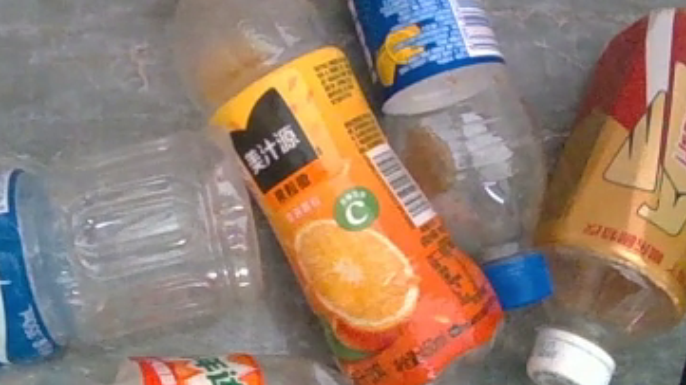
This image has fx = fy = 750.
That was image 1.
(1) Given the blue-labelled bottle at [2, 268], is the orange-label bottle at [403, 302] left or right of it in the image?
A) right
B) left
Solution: A
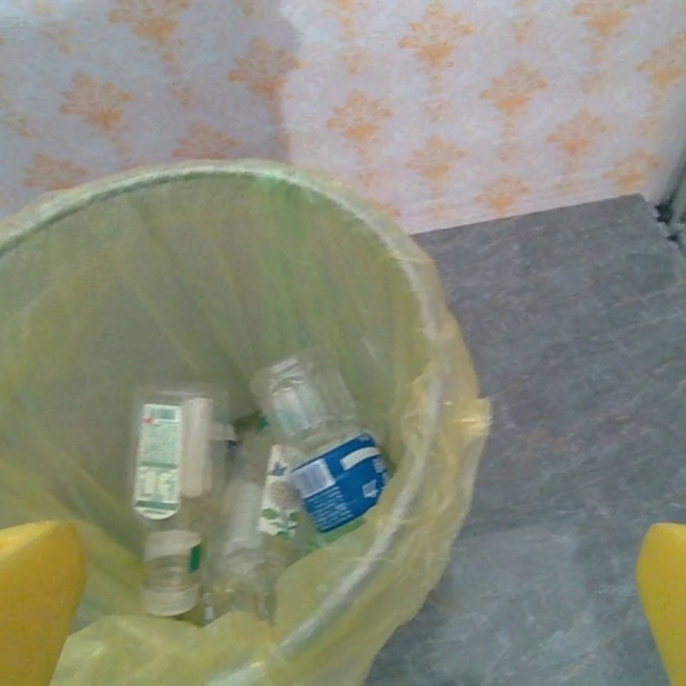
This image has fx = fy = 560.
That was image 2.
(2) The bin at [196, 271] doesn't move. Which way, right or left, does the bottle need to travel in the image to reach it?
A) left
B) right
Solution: A
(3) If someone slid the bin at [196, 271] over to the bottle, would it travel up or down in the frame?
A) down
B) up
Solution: A
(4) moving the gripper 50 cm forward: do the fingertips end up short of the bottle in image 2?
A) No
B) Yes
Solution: A
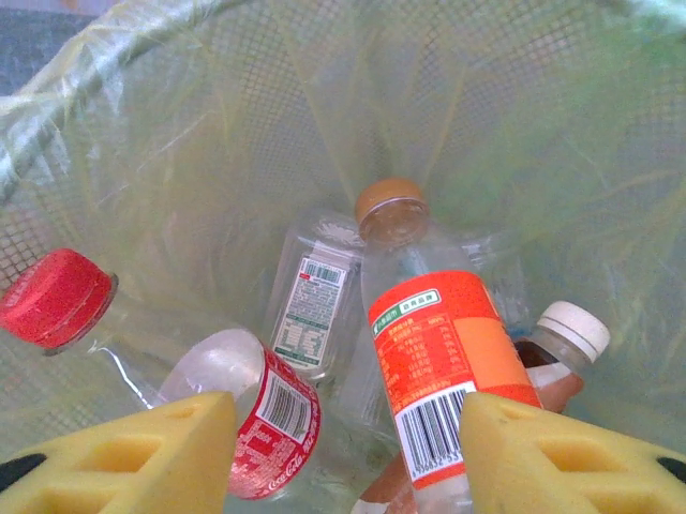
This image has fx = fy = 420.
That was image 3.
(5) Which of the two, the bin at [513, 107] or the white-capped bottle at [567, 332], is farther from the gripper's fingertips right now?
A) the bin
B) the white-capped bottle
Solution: B
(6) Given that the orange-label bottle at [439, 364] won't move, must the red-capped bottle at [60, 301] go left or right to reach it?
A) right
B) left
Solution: A
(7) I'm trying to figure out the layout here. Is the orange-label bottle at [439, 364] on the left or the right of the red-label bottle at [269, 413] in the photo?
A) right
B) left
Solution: A
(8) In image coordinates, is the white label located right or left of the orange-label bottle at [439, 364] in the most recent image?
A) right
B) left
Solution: B
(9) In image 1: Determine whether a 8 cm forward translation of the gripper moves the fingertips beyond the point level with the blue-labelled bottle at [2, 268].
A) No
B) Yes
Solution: A
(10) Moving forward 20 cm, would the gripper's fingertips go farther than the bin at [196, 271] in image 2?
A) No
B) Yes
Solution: A
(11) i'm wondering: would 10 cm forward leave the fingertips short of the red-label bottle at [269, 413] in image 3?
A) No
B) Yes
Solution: A
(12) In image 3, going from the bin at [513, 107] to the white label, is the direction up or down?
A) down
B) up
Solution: A
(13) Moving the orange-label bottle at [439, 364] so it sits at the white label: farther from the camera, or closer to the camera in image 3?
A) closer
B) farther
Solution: B
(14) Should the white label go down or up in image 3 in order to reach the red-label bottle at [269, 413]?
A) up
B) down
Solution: B
